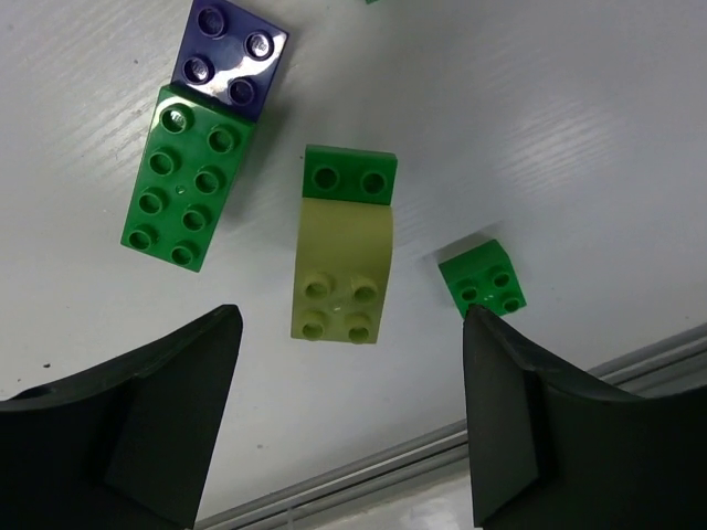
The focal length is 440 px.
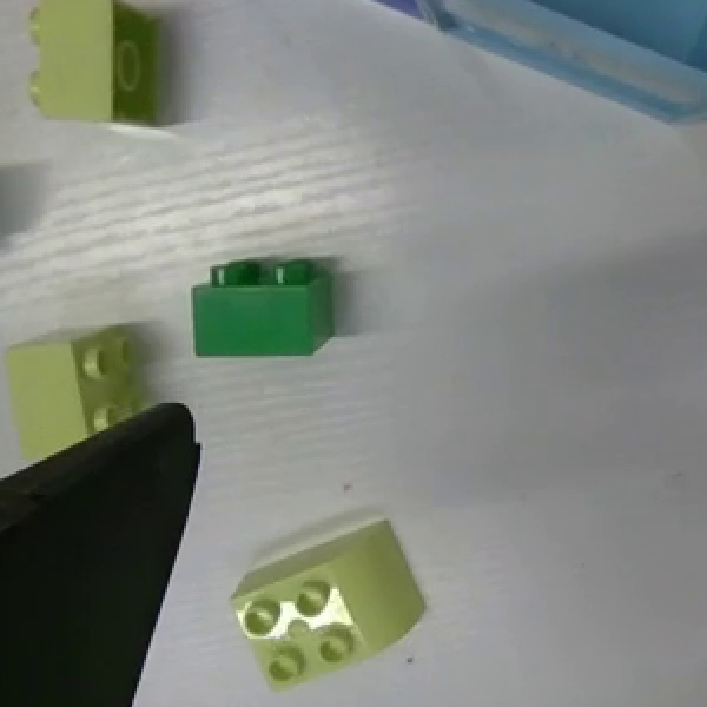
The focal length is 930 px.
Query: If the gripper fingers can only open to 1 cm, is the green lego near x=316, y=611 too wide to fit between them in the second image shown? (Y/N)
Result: Y
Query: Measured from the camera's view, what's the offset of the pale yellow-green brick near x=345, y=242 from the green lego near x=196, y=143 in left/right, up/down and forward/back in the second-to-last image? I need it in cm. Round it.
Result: 5 to the right, 3 down, 1 back
